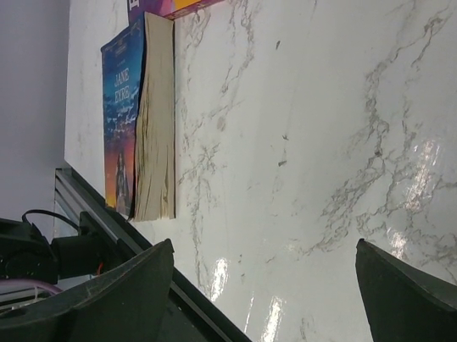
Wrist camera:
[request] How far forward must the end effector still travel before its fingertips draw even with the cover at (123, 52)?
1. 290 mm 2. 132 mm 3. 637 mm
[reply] 1. 290 mm
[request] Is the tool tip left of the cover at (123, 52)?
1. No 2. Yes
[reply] 1. No
